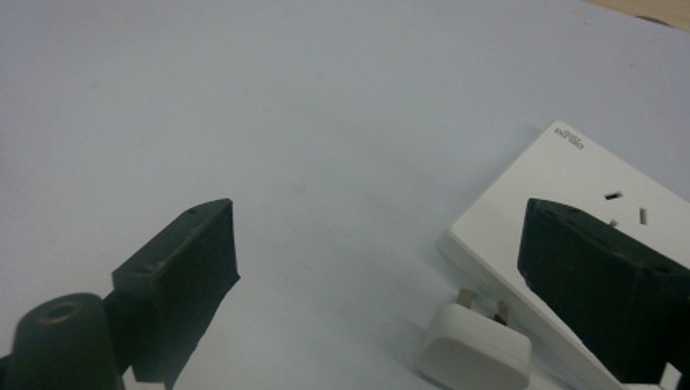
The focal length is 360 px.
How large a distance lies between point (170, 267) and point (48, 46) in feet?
0.93

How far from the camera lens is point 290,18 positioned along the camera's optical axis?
0.25 m

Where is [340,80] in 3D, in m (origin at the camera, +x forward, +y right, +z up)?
(0.225, -0.002, 0.073)

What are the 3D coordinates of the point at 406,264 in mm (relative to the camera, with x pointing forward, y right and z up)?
(174, 30, -34)

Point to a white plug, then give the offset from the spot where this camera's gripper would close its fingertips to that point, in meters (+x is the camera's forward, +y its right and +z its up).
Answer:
[472, 355], offset (0.013, 0.037, -0.051)

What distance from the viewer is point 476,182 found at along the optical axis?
190 mm

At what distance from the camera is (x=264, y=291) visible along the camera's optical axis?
172 millimetres

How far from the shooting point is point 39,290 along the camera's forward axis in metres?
0.18

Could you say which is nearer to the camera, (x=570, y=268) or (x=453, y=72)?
(x=570, y=268)

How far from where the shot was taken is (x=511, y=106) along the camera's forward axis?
0.687 ft

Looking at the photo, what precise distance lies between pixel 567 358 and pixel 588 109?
142 mm

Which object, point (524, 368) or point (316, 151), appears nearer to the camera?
point (524, 368)

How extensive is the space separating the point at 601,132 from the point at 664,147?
3.2 centimetres

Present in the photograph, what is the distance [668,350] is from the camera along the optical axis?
0.208ft

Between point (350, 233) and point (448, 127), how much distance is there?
85mm

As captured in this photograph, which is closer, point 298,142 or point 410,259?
point 410,259

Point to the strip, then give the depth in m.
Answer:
[562, 187], 0.160 m

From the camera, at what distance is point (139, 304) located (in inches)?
2.48

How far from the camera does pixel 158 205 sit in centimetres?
19.5
